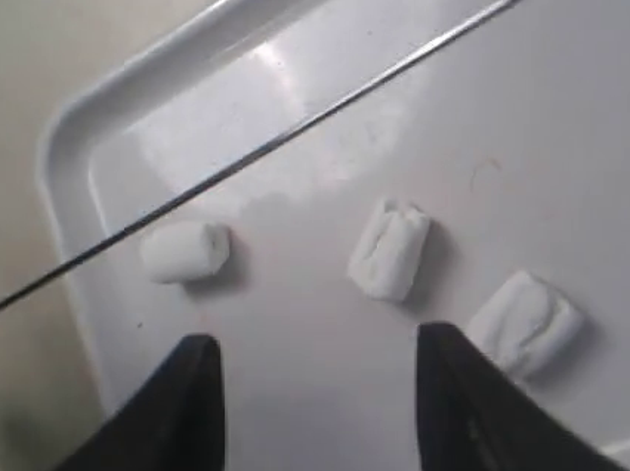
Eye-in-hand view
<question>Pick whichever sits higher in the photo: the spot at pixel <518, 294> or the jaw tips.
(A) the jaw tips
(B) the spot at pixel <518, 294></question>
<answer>(B) the spot at pixel <518, 294></answer>
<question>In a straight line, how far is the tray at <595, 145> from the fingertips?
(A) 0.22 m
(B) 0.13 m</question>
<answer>(B) 0.13 m</answer>
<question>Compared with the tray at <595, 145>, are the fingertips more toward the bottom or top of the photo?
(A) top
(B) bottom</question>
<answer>(B) bottom</answer>
